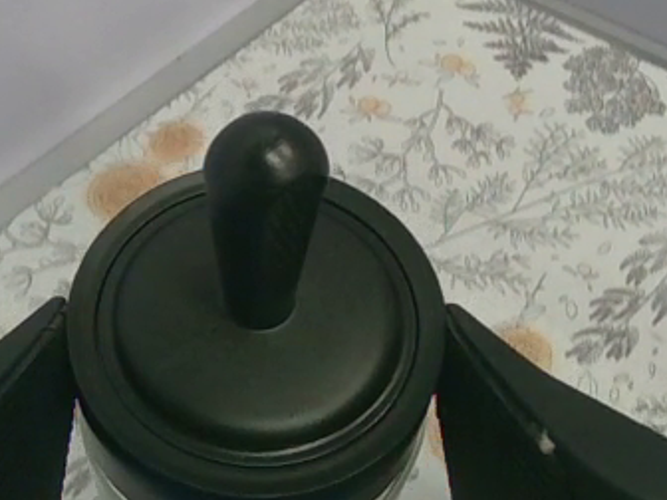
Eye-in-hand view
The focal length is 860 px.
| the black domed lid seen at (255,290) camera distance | 12.1 cm. |
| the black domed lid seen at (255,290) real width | 6.1 cm. |
